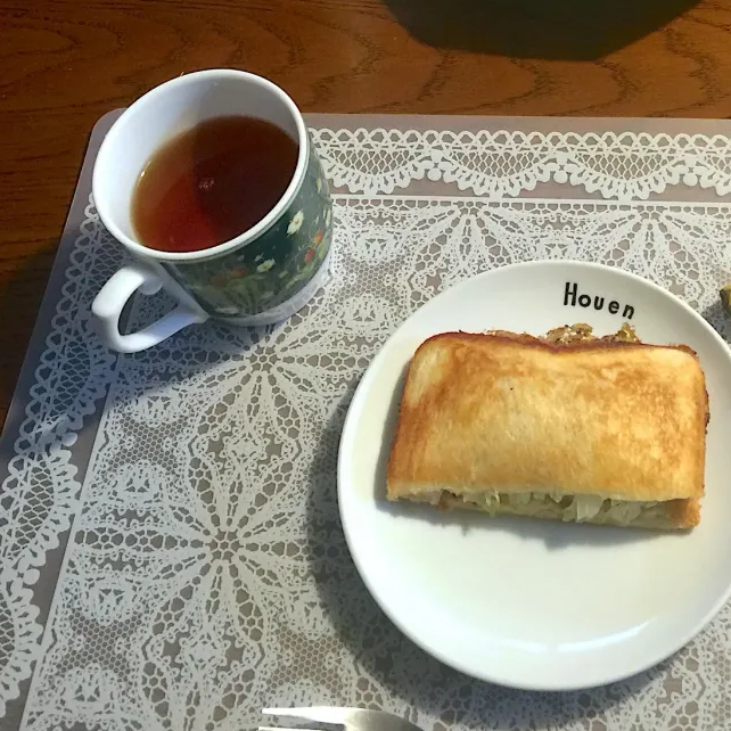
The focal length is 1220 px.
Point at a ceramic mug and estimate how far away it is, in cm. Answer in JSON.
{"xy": [230, 264], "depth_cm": 43.6}
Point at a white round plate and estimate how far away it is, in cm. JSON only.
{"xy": [553, 565], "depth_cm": 43.0}
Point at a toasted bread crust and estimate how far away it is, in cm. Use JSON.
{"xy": [551, 421], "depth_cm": 42.6}
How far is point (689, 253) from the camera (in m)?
0.50
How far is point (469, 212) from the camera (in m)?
0.52
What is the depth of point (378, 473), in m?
0.45
